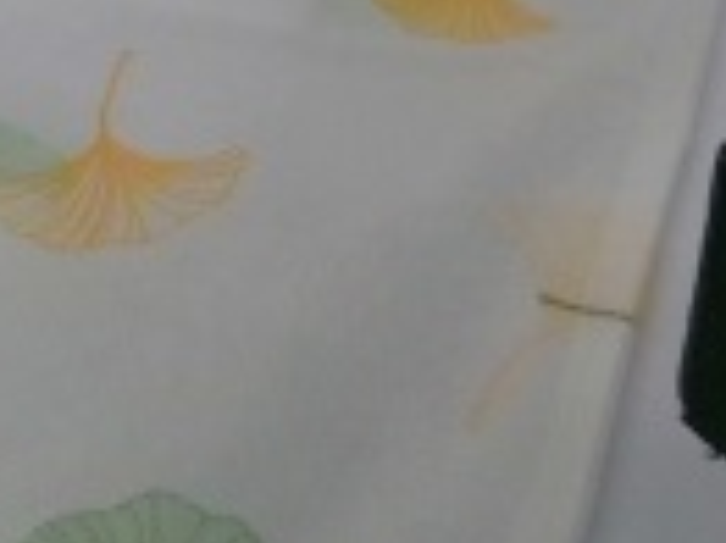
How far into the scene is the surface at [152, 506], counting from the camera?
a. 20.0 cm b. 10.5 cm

a.

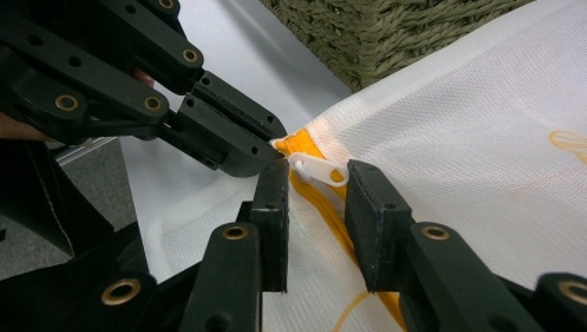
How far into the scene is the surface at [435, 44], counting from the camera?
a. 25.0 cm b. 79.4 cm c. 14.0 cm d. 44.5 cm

c.

